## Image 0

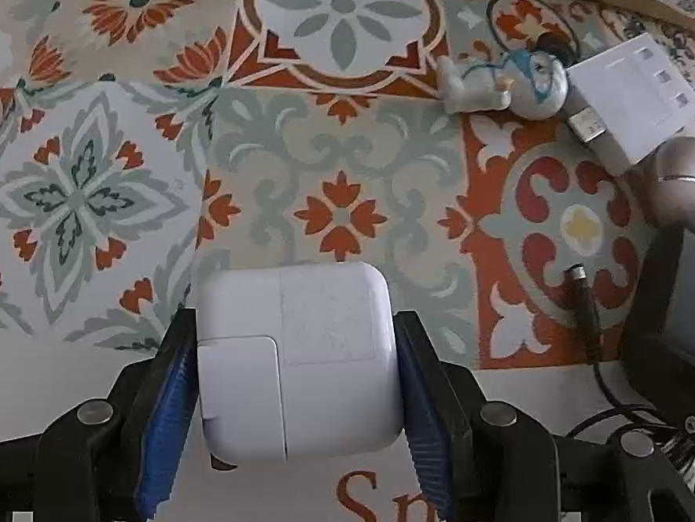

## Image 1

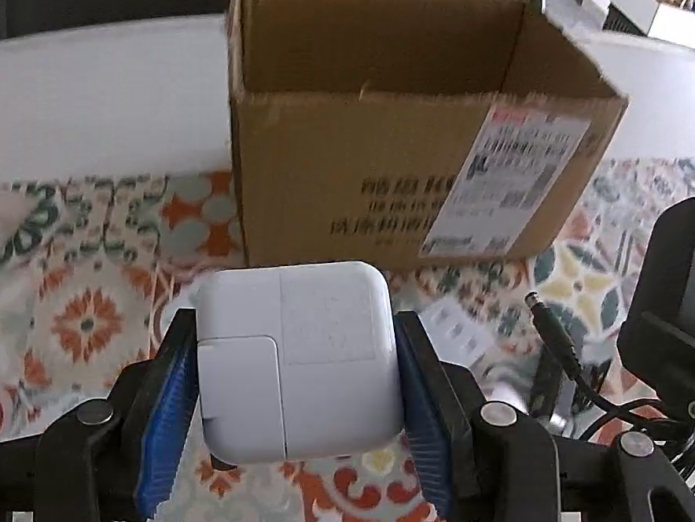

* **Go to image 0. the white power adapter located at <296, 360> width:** 0.042 m
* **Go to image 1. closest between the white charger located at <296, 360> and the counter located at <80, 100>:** the white charger
